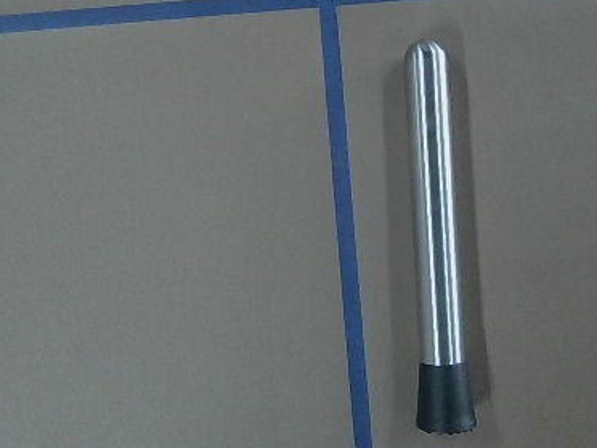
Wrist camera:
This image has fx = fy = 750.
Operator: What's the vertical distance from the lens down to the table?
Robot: 16.3 in
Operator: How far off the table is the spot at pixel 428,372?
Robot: 0.8 in
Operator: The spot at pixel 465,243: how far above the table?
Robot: 0.0 in
